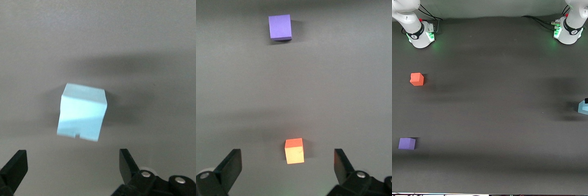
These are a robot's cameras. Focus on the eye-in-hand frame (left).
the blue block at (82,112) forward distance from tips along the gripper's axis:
5cm.
